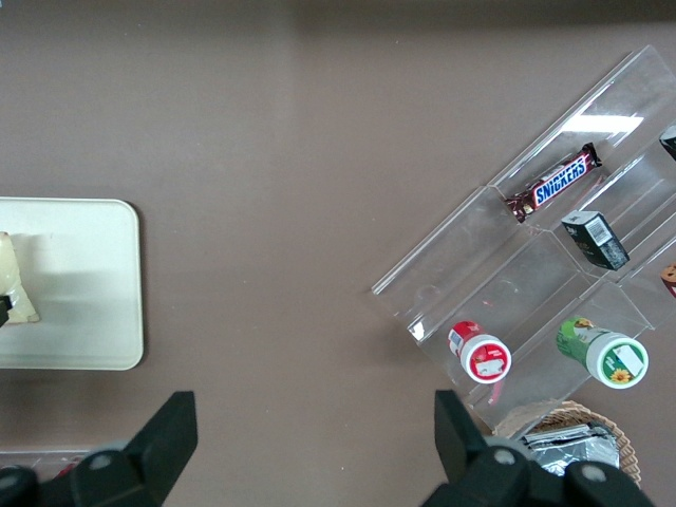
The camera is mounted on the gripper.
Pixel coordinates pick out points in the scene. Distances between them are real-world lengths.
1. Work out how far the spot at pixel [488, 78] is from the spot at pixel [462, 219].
19.9 centimetres
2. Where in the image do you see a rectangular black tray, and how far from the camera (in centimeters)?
I can't see the rectangular black tray here.
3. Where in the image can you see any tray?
[75, 296]
